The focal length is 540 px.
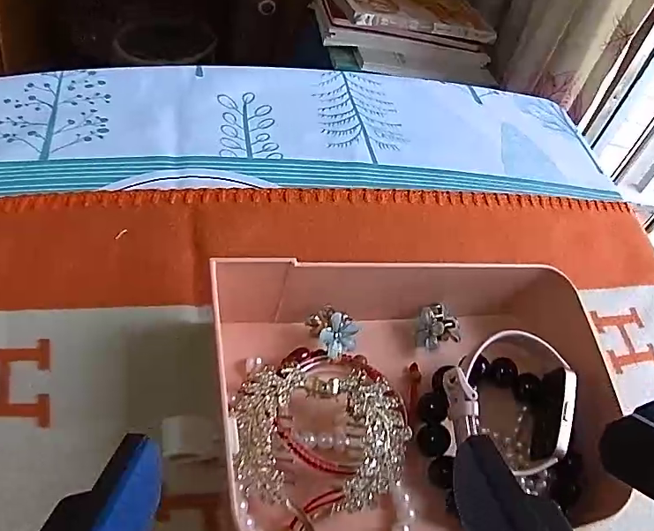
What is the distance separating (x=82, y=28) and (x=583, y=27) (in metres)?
1.078

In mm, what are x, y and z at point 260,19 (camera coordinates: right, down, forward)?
(-122, -477, 970)

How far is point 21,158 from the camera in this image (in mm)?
292

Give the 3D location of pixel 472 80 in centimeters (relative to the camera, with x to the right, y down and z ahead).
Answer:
(23.1, -29.5, 80.7)

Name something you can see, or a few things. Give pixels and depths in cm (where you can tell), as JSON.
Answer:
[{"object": "white watch band", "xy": [515, 340]}, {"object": "black bead bracelet", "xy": [437, 415]}, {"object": "silver flower earring", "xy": [437, 324], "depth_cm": 25.7}, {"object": "pink tray", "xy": [576, 320], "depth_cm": 25.0}, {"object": "blue flower earring", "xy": [334, 331], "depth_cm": 24.0}]

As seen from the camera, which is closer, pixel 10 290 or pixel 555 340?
pixel 10 290

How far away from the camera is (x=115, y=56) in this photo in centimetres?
107.6

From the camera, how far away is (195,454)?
7.35 inches

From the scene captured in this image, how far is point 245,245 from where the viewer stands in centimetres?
28.3

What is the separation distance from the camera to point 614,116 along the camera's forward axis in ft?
2.843

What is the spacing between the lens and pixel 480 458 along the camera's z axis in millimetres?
104

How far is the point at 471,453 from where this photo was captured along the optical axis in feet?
0.348

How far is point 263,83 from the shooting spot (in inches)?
15.01

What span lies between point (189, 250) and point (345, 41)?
584mm

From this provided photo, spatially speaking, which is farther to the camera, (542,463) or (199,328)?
(199,328)

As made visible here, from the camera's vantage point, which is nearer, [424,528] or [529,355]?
[424,528]

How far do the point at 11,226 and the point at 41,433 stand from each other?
121mm

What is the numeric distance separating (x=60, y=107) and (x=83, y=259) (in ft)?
0.457
